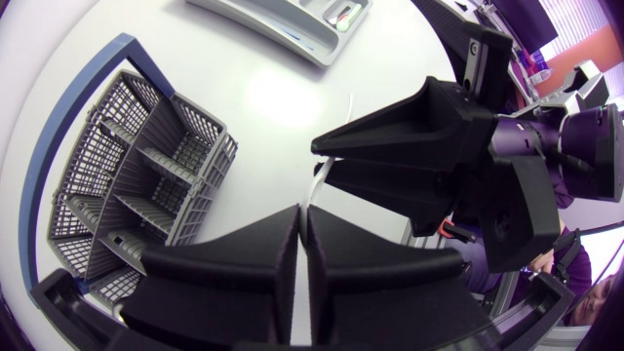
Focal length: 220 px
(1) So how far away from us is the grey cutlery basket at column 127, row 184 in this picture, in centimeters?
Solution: Roughly 16.4 cm
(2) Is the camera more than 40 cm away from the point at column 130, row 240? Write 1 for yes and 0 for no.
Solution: 0
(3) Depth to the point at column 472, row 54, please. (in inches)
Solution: Roughly 3.0 in
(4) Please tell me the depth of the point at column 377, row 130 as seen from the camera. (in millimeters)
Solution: Roughly 108 mm
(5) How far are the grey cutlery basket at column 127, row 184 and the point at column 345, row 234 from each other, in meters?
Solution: Roughly 0.209 m
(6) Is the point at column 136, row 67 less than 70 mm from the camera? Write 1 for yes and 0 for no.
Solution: 0
